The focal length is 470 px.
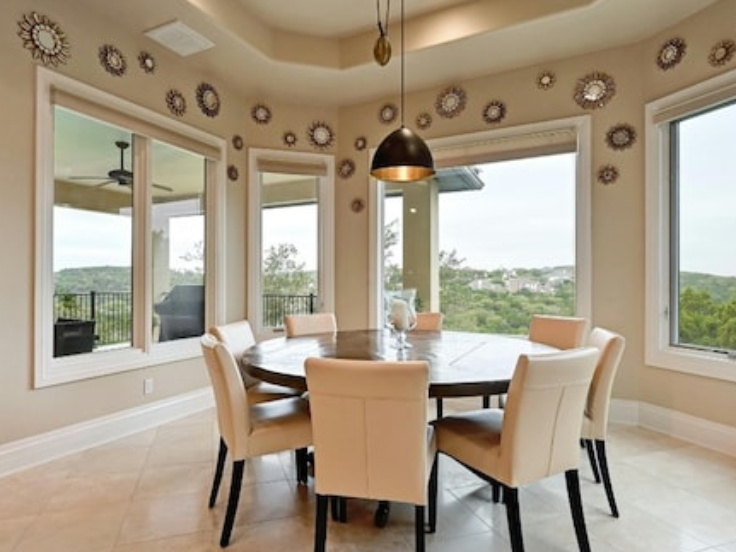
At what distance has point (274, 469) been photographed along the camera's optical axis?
109 inches

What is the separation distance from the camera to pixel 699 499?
2401 mm

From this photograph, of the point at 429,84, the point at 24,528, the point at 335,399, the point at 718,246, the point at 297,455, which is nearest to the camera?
the point at 335,399

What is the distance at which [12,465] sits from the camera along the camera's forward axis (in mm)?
2611

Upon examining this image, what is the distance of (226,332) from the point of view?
262cm

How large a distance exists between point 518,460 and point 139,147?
10.9 ft

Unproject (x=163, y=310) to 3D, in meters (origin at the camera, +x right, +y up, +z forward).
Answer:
(-1.66, -0.28, 3.75)

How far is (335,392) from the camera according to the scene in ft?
5.19

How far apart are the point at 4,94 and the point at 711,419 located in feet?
15.5

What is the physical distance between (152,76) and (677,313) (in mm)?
4232

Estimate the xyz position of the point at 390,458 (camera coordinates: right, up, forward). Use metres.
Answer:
(0.07, -0.62, 1.60)

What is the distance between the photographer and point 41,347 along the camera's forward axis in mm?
2782

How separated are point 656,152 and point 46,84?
4084 mm

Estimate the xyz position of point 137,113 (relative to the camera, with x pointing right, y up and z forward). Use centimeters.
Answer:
(-168, 118, 336)

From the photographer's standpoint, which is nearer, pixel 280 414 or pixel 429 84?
pixel 280 414

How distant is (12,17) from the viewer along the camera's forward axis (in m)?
2.62

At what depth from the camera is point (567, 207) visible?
3.93 metres

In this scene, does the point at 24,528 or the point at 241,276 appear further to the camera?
the point at 241,276

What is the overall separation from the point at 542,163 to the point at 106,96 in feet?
11.1

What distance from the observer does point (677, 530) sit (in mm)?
2111

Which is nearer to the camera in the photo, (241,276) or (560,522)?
(560,522)

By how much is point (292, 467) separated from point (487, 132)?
308 centimetres

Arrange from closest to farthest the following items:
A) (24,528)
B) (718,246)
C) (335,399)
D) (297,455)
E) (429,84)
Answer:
(335,399)
(24,528)
(297,455)
(718,246)
(429,84)
